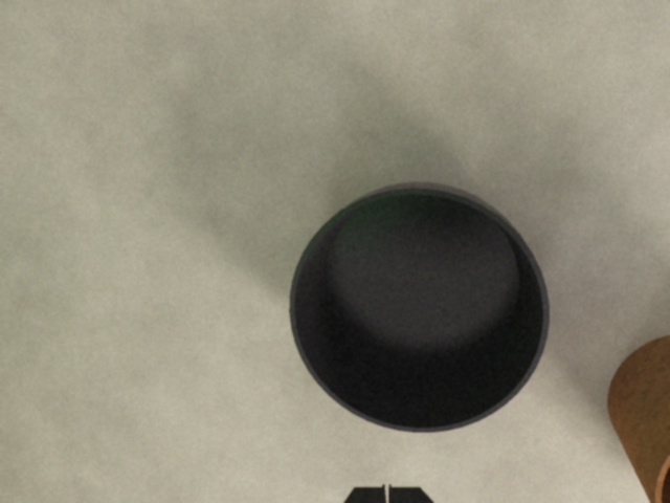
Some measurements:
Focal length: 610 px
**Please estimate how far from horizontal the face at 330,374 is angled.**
Approximately 89 deg

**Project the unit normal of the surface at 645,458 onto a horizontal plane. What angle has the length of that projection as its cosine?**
Approximately 0 deg

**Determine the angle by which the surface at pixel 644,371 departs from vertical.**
Approximately 1 deg

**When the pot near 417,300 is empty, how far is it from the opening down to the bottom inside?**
Approximately 4.6 cm

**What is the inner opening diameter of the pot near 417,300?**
Approximately 10.3 cm

